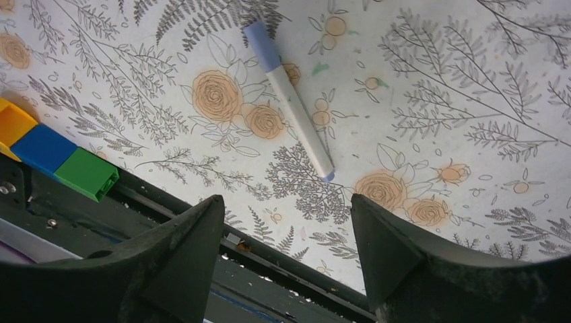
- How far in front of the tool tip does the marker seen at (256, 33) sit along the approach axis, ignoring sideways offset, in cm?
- 10.1 cm.
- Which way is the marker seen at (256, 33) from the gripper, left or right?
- Left.
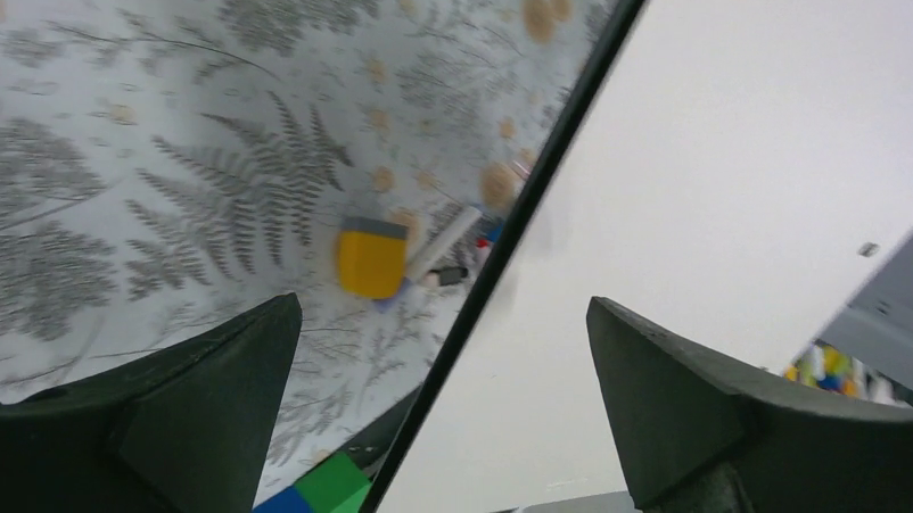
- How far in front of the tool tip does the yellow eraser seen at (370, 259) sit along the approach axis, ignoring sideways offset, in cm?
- 11.9 cm.
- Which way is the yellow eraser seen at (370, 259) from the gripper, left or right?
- Left.
